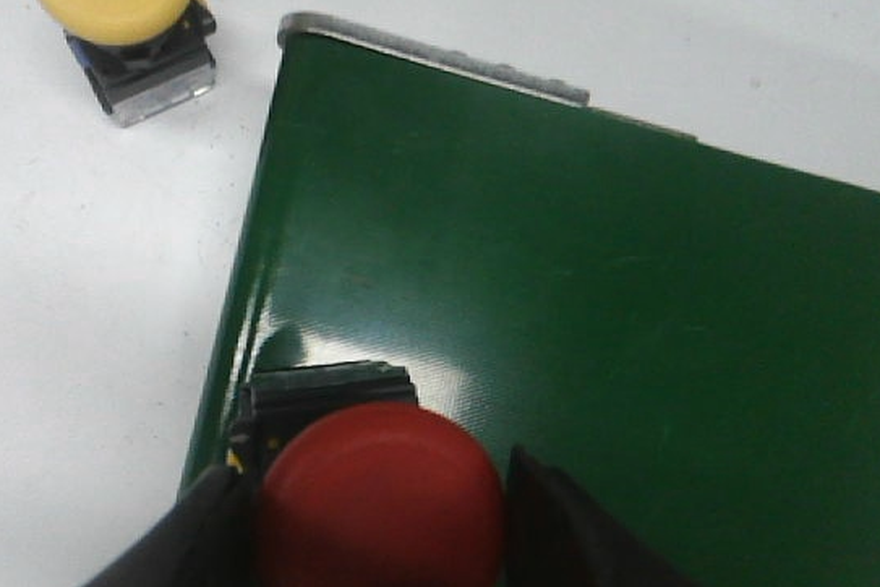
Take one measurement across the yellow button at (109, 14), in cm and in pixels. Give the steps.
Actual size ≈ 3.0 cm
Edge pixels: (49, 14), (180, 14)
Size in the image = 180 - 49 = 131 px
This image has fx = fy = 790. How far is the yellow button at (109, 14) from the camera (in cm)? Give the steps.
Depth = focal length * actual size / size in the image = 790 * 3.0 / 131 = 18.1 cm
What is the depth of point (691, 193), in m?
0.213
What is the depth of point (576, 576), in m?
0.095
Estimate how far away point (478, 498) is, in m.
0.119
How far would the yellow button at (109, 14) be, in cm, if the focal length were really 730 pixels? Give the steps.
Depth = focal length * actual size / size in the image = 730 * 3.0 / 131 = 16.7 cm
